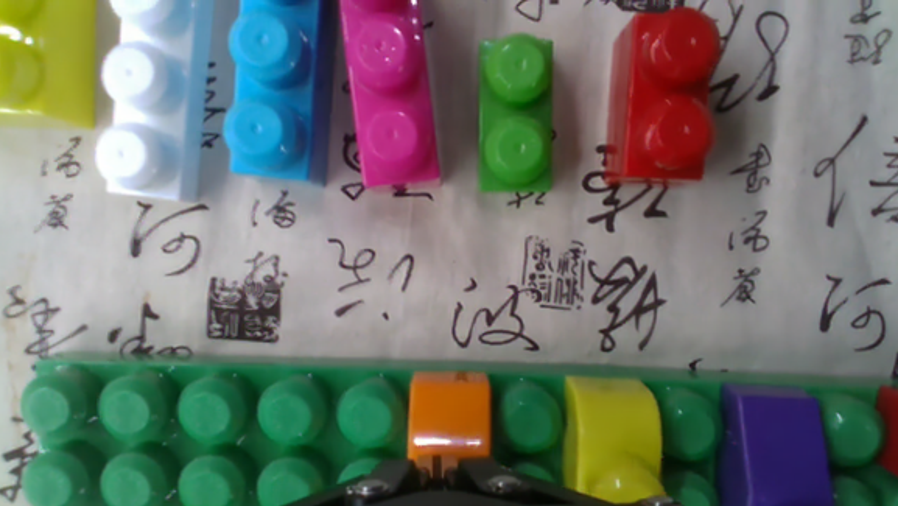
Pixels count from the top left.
If a level laser beam moves upward across the image from its bottom, which of the blue brick at column 277, row 123 or the pink brick at column 388, row 44 does it cross first?
Options: the blue brick | the pink brick

the blue brick

Which way should I push the green block at column 515, row 56 to get it farther from the blue brick at column 277, row 123: left or right, from the camera's view?
Options: right | left

right

If this photo were rotated 180 degrees, which side of the green block at column 515, row 56 would the blue brick at column 277, row 123 be on: left or right?
Options: left | right

right

